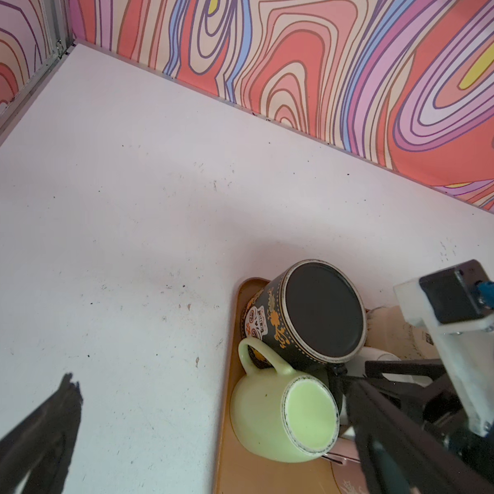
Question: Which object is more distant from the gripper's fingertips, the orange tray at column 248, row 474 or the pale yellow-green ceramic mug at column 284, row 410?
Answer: The orange tray

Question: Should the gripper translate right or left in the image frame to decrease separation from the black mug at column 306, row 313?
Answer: Right

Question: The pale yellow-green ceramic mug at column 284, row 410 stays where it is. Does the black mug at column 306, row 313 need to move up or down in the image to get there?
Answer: Down

